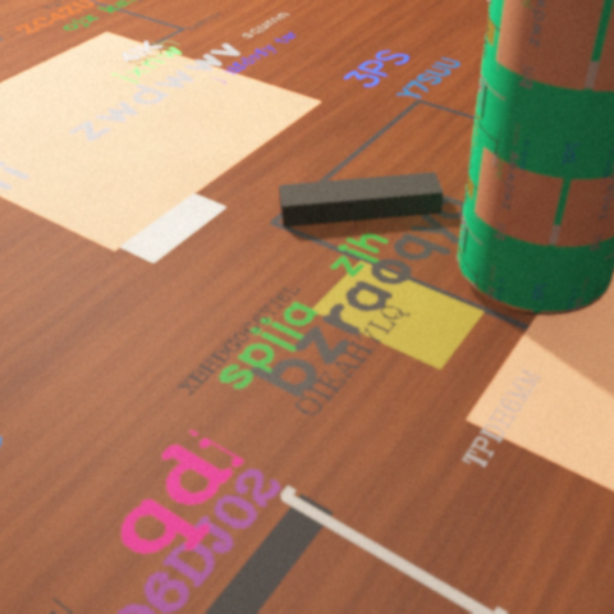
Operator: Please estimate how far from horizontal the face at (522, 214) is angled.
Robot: 90 deg
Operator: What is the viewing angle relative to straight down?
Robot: 47 deg
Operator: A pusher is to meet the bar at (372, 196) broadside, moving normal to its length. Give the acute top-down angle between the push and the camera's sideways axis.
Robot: 86 deg
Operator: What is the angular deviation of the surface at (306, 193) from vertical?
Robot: 90 deg
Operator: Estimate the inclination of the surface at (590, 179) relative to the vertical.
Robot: 0 deg
